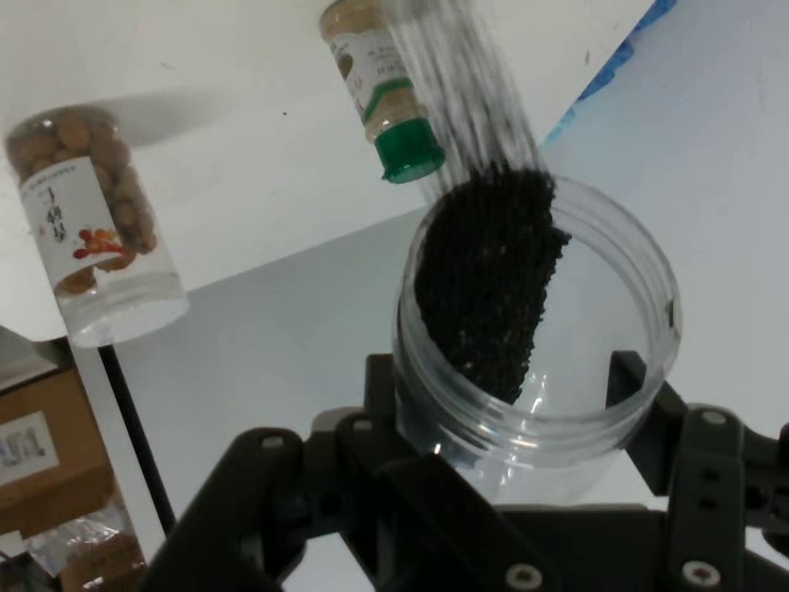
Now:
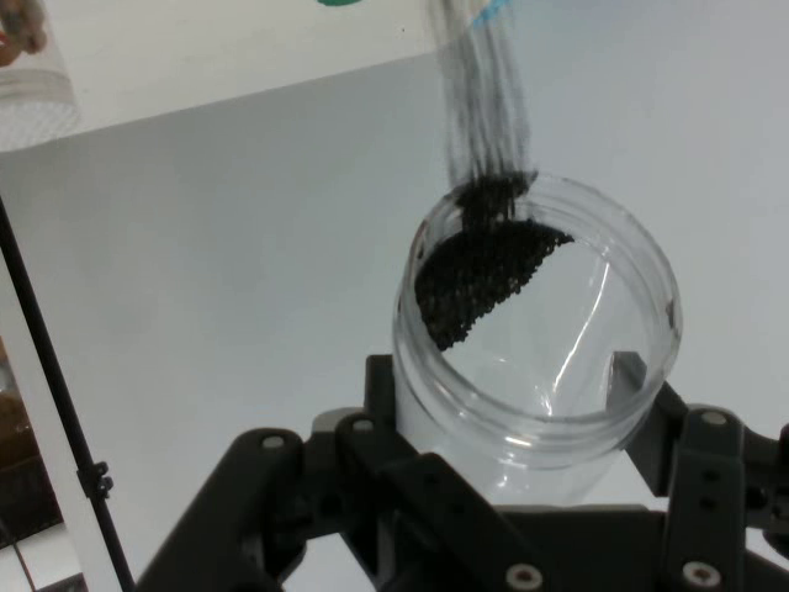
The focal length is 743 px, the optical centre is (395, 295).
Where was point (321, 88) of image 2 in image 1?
[399, 220]
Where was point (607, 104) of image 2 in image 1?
[682, 208]
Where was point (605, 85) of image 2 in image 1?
[678, 190]
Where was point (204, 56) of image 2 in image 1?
[291, 215]
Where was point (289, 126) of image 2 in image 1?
[372, 258]
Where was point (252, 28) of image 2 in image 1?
[332, 188]
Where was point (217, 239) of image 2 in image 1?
[312, 371]
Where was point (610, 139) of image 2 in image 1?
[691, 241]
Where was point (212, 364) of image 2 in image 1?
hidden
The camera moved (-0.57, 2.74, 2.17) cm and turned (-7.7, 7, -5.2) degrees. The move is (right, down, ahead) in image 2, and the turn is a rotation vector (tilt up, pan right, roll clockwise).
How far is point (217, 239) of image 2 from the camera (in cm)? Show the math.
Same point in image 1: (312, 371)
Lens distortion: small
With the camera's turn undone = (312, 371) rotated by (7.7, -7, 5.2) degrees = (217, 259)
Shift in y = 259 - 239 = 20 px
Pixels from centre = 259 - 295 = -36 px
Depth = (focal length × move down - pixels from centre × move ahead) / shift = (743 × 2.74 - (-36) × 2.17) / 20 = (2035.82 - (-78.12)) / 20 = 2113.94 / 20 = 105.7 cm
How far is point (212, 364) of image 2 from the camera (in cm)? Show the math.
Same point in image 1: hidden, so can't triangulate
Depth by eye ≈ 109.3 cm
